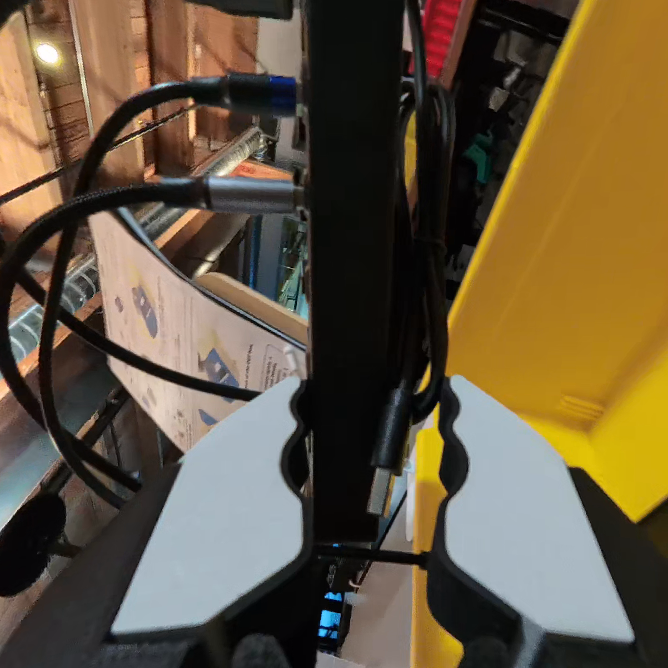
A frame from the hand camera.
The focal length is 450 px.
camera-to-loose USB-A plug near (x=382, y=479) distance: 4.6in
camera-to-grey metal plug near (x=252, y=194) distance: 4.7in
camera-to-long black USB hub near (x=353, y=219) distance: 4.3in
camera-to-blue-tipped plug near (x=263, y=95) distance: 4.8in
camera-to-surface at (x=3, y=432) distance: 119.3in
